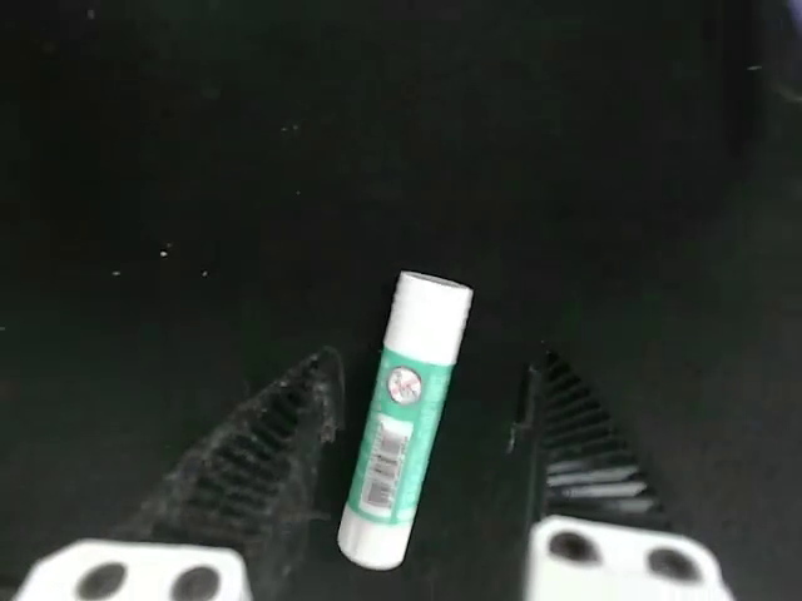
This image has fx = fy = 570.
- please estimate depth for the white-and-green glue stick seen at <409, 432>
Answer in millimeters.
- 155 millimeters
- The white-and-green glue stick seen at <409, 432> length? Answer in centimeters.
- 8.7 centimeters
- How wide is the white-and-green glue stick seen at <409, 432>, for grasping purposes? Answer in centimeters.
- 2.0 centimeters
